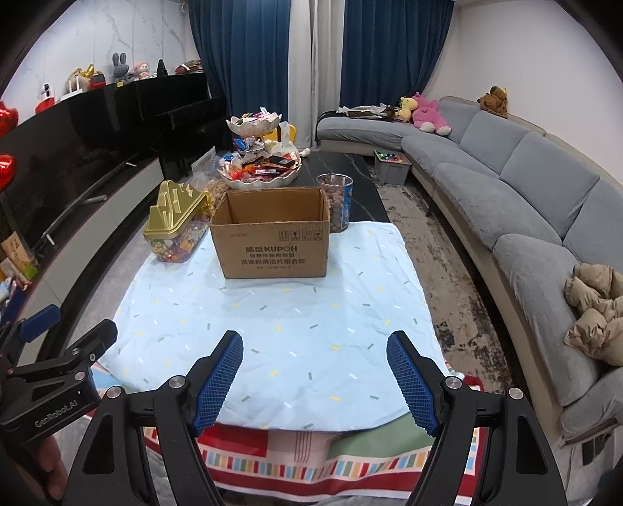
The grey bin at pixel column 392, row 173 stays put while the light blue cloth at pixel column 314, row 369 is moved to it. Is that move closer to the camera or farther from the camera? Farther
which way must the gold lid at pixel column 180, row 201 travel sideways to end up centred in the photo? Right
As the camera sees it, how much left or right, up or down, and forward or back does the gold lid at pixel column 180, row 201 need to travel to get to the brown cardboard box at pixel column 264, row 232? Right by 10.1 inches; down by 4.3 inches; back by 3.9 inches
